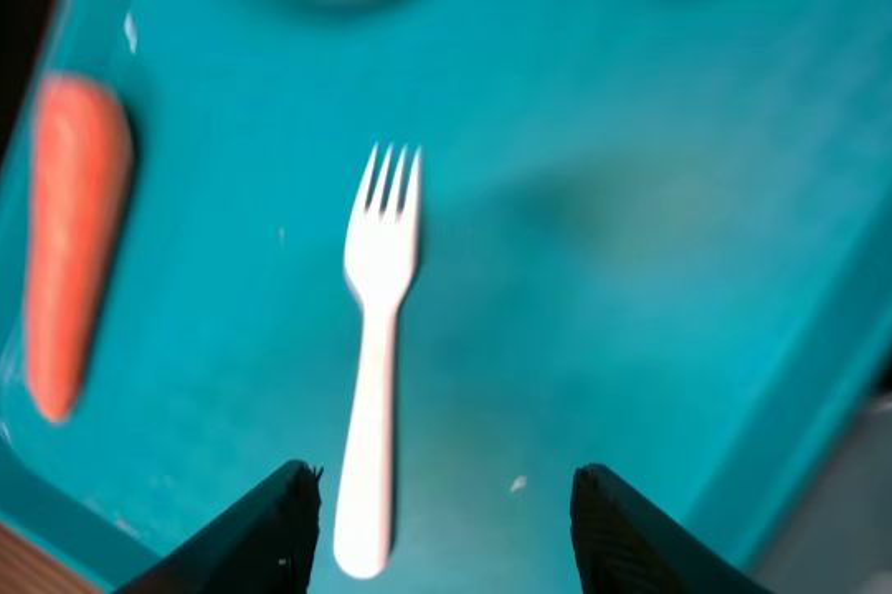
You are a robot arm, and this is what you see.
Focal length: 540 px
(1) How much distance separates the camera from the carrot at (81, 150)?
[A] 2.3 inches [B] 1.2 inches [C] 4.1 inches [D] 7.4 inches
Solution: D
(2) The carrot sits on which side of the fingers, left or right?
[A] left [B] right
Solution: A
(3) by how far is the carrot above or below the gripper axis in the wrist cam image
[A] 1.5 inches down [B] 1.5 inches up
Solution: B
